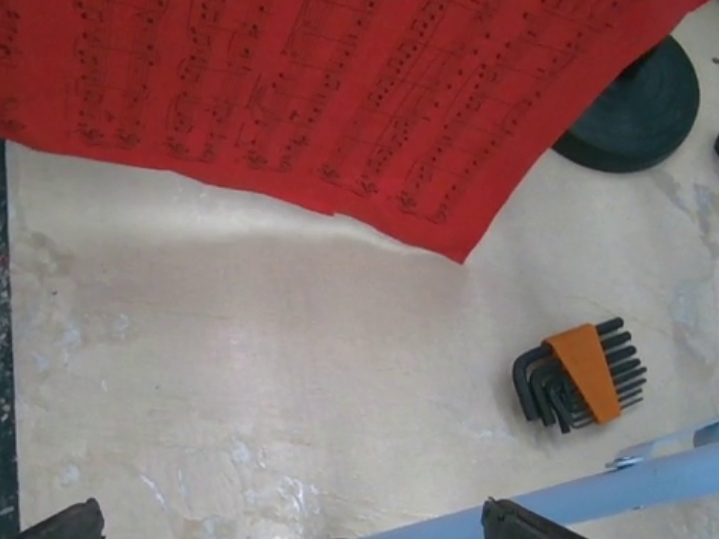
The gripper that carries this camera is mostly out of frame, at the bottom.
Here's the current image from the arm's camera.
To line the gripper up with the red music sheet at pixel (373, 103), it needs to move 0.03 m right.
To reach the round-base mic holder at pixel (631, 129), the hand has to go right.
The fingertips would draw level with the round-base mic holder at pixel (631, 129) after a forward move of 0.28 m.
